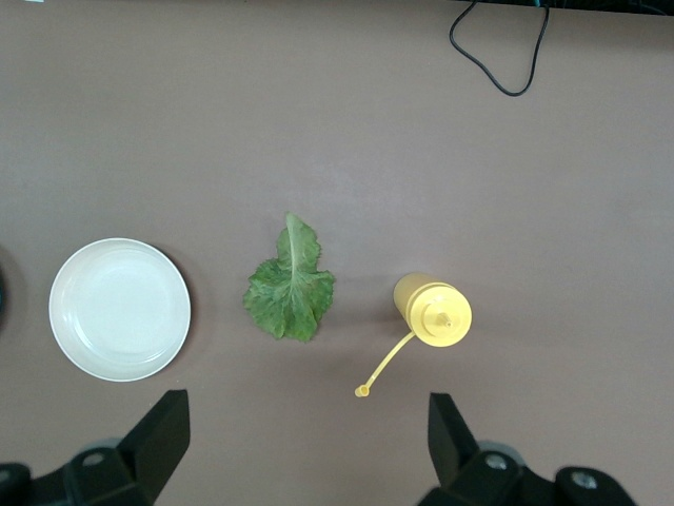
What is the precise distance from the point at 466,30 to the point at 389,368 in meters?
0.479

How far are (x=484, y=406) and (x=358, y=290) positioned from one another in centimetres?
24.1

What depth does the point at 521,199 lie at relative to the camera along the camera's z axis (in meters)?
0.559

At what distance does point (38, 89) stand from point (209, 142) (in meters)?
0.258

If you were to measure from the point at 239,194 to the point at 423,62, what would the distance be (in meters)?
0.313

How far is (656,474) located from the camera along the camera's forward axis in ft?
1.853

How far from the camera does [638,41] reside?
1.798 feet

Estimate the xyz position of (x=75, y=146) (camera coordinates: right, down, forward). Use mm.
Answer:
(-377, -155, 575)

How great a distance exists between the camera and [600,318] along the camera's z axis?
0.561 m

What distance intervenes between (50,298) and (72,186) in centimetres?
16.1

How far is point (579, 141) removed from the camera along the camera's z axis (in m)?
0.554

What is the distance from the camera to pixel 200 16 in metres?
0.566

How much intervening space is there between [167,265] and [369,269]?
278mm

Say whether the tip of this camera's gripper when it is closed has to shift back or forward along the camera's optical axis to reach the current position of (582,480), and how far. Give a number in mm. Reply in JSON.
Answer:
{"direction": "back", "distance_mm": 69}

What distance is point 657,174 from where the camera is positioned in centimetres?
55.3

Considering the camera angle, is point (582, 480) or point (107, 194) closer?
point (582, 480)

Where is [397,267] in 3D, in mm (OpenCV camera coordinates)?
(81, 17, 567)

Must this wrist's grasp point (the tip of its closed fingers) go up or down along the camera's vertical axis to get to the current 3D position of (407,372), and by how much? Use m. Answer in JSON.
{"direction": "down", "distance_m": 0.105}

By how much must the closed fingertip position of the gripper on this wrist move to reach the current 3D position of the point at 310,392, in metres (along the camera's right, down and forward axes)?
(-0.031, 0.135, 0.412)

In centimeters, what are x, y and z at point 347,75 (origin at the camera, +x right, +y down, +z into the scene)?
(1.0, -24.8, 56.1)

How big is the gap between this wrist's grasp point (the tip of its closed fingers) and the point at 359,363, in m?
0.421

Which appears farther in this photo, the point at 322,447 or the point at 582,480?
the point at 322,447

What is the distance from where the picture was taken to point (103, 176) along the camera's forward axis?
57.5cm

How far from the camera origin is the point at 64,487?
0.097 m
